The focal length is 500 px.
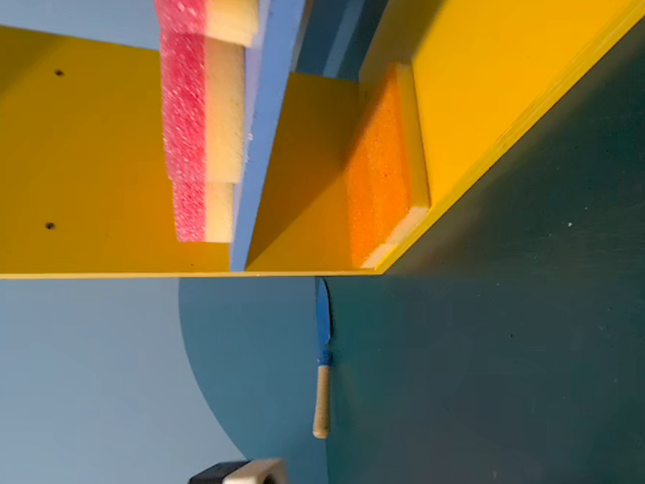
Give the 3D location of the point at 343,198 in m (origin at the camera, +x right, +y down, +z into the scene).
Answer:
(0.026, -0.039, 0.495)

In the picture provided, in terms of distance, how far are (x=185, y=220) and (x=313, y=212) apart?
13.2cm

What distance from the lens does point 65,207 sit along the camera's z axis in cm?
44.9

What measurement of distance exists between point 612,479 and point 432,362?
19.2 cm

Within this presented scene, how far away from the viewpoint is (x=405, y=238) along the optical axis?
0.41 meters

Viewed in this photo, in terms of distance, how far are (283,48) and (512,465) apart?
240 millimetres

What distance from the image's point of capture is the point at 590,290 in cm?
21.0

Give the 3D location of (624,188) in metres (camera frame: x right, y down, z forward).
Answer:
(0.130, -0.022, 0.193)

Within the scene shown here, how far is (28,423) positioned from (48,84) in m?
0.48

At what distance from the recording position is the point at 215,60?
27.4 centimetres

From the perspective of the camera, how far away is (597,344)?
0.20 metres

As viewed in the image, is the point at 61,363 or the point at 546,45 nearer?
the point at 546,45

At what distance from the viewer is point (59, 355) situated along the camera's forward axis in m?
0.79

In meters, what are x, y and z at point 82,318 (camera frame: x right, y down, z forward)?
(-0.329, 0.107, 0.802)

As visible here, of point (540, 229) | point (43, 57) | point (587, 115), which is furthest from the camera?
point (43, 57)

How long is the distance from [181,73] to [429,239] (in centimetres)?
20.7

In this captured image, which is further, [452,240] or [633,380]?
[452,240]

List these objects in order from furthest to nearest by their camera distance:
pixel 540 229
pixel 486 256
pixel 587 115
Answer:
1. pixel 486 256
2. pixel 540 229
3. pixel 587 115

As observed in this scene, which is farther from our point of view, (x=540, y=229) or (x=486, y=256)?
(x=486, y=256)

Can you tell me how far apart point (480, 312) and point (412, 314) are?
117 millimetres

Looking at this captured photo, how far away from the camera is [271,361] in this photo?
0.82m

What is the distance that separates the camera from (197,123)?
28.2 cm

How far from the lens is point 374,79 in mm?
482
